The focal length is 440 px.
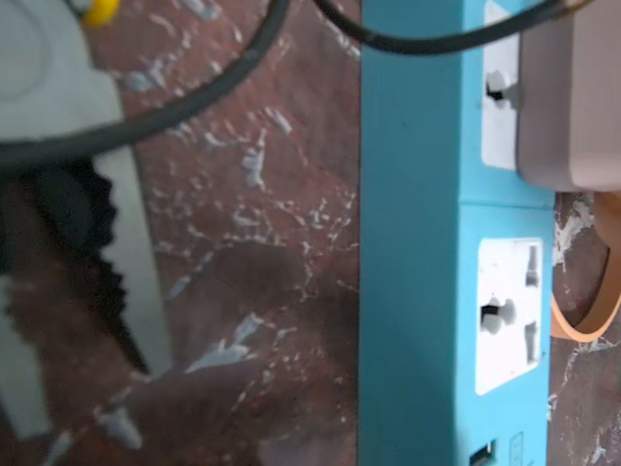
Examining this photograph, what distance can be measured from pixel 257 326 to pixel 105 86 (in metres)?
0.051

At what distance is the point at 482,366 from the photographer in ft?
0.316

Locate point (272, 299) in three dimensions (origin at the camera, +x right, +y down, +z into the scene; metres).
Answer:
(-0.008, 0.014, 0.098)

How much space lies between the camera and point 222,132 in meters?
0.090

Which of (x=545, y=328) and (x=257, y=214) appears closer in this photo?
(x=257, y=214)

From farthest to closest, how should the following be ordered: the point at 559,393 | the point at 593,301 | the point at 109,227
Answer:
the point at 593,301 → the point at 559,393 → the point at 109,227

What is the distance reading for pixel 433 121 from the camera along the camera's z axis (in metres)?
0.095

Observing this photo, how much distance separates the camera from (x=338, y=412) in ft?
0.361

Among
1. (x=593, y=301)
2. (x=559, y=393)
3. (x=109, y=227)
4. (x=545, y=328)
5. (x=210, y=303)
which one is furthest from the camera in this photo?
(x=593, y=301)

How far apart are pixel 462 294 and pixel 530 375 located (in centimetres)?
4.1

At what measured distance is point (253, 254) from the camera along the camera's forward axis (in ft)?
0.312

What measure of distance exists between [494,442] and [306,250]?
0.211 feet

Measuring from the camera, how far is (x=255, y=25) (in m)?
0.095

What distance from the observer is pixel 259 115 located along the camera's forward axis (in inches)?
3.75

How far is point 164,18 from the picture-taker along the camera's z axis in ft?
0.274

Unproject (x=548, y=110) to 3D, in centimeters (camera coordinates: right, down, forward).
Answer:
(5.6, -2.7, 9.6)

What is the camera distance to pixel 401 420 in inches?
4.01

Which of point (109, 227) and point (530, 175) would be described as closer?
point (109, 227)

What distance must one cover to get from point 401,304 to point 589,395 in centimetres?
19.4

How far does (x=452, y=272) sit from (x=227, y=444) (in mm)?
57

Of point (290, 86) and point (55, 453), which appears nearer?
point (55, 453)

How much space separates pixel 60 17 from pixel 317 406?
8.5 cm

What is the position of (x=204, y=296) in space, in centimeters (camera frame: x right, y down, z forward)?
(-2.0, 1.2, 8.9)
